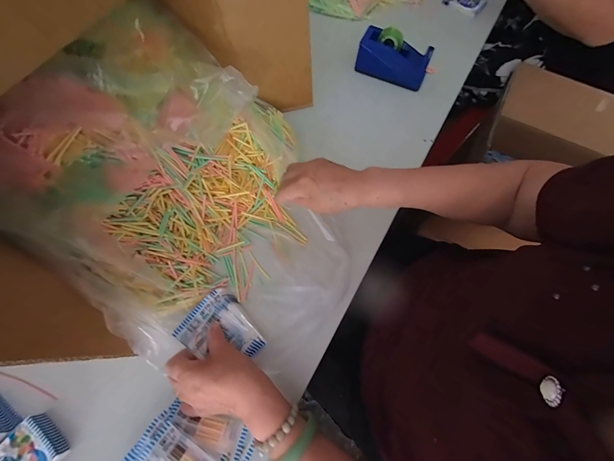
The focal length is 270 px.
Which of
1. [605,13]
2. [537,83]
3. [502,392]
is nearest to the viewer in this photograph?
[502,392]

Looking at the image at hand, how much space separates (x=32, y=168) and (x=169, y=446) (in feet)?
1.29

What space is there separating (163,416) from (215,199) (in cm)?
31.4

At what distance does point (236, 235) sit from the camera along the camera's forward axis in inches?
17.91

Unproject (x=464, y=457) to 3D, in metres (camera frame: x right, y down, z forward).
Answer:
(0.122, 0.177, 0.207)

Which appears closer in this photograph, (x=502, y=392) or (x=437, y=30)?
(x=502, y=392)

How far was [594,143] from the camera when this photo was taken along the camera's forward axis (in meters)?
0.66

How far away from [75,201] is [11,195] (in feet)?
0.20

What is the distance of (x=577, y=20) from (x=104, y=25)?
873 millimetres

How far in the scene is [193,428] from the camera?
34.3 cm

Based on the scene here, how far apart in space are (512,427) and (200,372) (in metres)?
0.31

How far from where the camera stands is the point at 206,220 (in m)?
0.45

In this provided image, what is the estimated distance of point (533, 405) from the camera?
195 mm

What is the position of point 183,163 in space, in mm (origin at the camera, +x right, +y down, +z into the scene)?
(-199, -108, 429)

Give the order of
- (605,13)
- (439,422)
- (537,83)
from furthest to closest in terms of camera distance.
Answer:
(537,83)
(605,13)
(439,422)

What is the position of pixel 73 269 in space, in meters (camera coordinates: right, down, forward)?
(-0.296, 0.049, 0.337)

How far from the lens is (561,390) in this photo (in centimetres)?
18.4

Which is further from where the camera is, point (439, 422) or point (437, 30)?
point (437, 30)

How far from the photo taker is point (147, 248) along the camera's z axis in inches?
15.94

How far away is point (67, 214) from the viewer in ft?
1.18

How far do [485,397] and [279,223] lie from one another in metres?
0.35

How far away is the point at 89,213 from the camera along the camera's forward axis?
1.234 feet

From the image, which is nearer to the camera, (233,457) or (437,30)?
(233,457)
